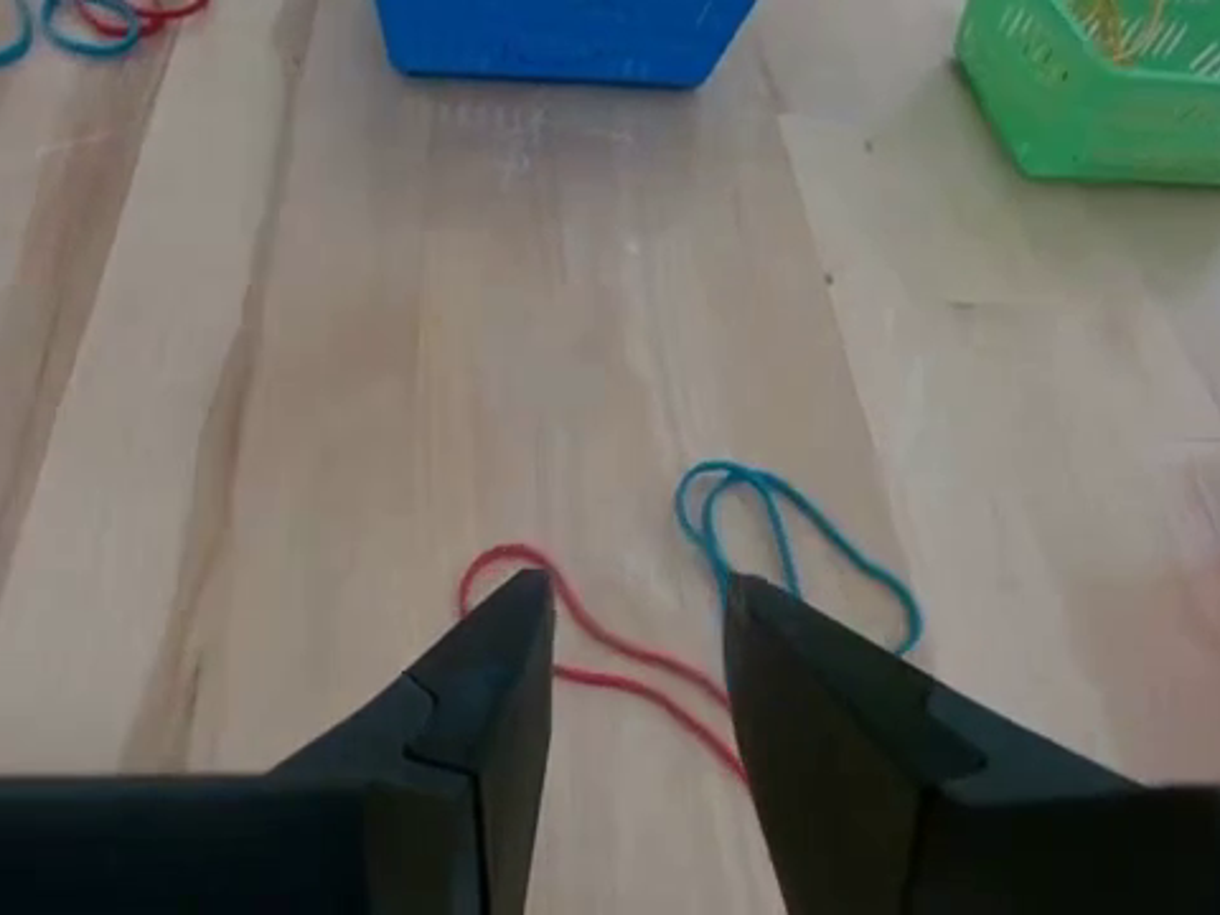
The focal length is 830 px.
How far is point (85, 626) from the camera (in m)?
0.19
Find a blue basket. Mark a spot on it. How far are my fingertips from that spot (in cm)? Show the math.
Where the fingertips would meet: pixel (649, 601), depth ≈ 10.9 cm
Blue basket: pixel (634, 41), depth ≈ 30.7 cm
Ahead = object depth − fingertip depth = 30.7 − 10.9 = 19.8 cm
Right of the fingertips ≈ 1.4 cm
Down from the fingertips ≈ -17.5 cm
Total distance = √(ahead² + right² + down²) = √(19.8² + 1.4² + (-17.5)²) = 26.5 cm
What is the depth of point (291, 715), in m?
0.19
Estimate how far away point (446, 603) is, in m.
0.21
